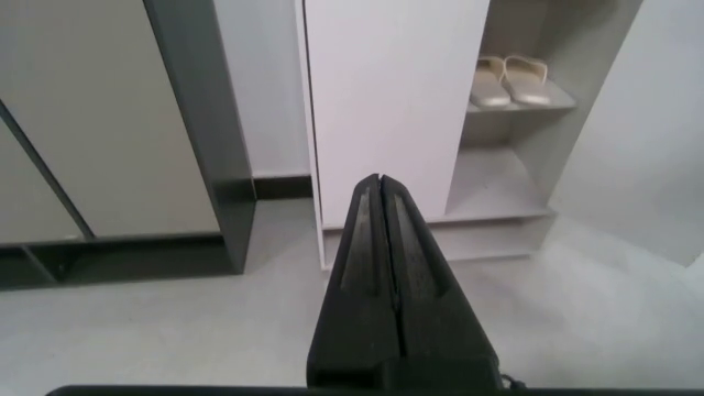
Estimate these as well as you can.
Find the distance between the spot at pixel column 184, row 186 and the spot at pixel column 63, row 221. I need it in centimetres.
approximately 22.7 centimetres
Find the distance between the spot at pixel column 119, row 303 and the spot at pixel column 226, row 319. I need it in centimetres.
approximately 21.9 centimetres
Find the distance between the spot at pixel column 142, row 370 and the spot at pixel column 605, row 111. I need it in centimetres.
approximately 86.3 centimetres
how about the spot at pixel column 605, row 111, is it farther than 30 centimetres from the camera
yes
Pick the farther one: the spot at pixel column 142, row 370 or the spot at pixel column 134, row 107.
the spot at pixel column 142, row 370
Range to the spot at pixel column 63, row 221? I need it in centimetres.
approximately 60.5 centimetres
